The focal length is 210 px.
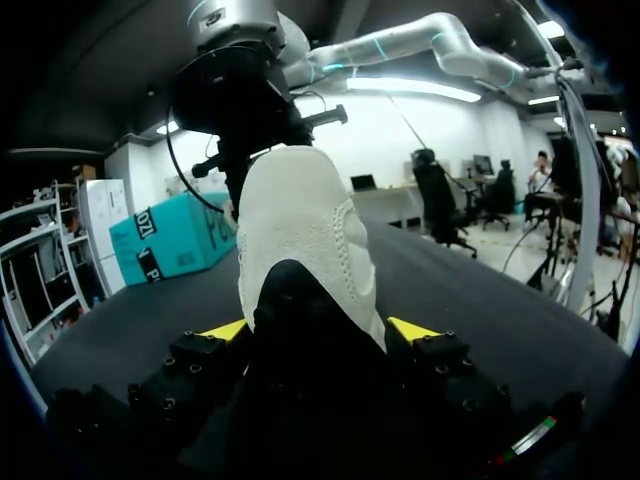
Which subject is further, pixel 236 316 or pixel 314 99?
pixel 314 99

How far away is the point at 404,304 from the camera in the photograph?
0.16 meters

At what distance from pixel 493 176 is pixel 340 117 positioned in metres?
4.69

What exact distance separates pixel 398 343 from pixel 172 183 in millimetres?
3974

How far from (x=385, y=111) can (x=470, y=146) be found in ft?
6.52

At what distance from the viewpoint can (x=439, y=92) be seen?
2660 mm

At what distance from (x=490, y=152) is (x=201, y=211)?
17.279 feet

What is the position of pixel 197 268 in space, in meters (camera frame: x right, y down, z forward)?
(-0.248, 0.047, 0.373)

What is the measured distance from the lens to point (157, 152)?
2.72 m

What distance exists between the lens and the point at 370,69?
7.427ft

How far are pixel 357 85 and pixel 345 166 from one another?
1.41m

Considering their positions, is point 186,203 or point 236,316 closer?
point 236,316

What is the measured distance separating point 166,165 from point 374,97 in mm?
3788

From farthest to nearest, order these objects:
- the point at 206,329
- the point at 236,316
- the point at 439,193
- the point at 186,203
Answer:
the point at 439,193
the point at 186,203
the point at 236,316
the point at 206,329

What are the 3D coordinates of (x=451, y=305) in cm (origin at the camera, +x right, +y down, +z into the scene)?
(10.5, 4.8, 14.1)

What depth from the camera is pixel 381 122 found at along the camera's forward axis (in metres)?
2.96

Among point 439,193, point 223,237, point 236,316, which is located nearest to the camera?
point 236,316

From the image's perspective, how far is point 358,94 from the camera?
9.269ft

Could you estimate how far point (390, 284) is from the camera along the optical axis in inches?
7.94

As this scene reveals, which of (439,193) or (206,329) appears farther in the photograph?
(439,193)

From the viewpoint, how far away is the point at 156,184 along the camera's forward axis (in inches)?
112.45

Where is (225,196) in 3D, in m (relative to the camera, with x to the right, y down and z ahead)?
(-0.266, -0.137, 0.540)

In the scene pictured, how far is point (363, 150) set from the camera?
119.58 inches
